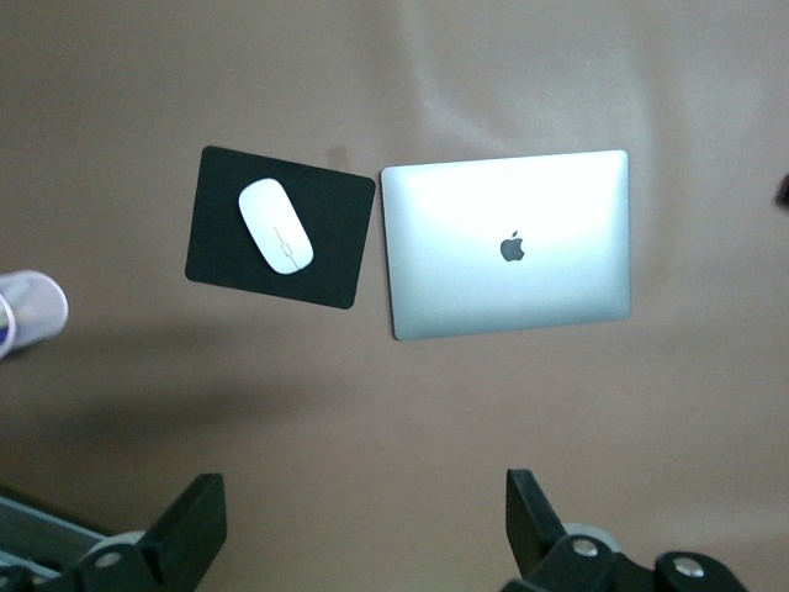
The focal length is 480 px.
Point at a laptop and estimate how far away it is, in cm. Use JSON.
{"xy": [506, 243], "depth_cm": 58.6}
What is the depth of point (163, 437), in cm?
60.3
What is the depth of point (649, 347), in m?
0.626
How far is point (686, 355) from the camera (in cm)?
63.1
